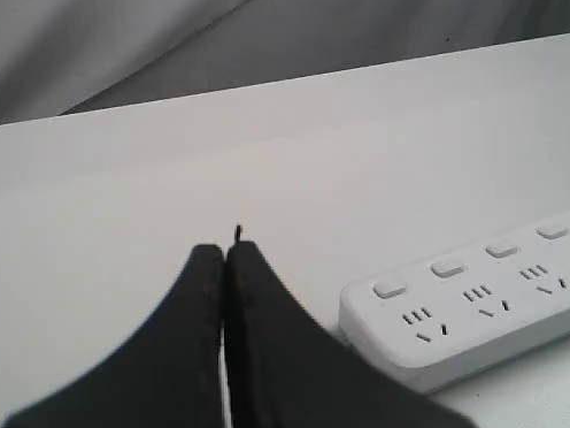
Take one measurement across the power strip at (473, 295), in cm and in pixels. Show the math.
Actual size ≈ 7.3 cm
Opposite edges: (459, 251), (497, 363)
Size in the image = √((497 - 459)² + (363 - 251)²) = 118 px
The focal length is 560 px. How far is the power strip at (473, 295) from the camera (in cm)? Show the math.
Distance from the camera = focal length · actual size / size in the image = 560 · 7.3 / 118 = 34.6 cm
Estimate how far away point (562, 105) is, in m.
0.588
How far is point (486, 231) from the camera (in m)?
0.426
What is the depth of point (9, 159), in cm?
59.9
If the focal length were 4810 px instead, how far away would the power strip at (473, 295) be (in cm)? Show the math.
Distance from the camera = focal length · actual size / size in the image = 4810 · 7.3 / 118 = 297.6 cm
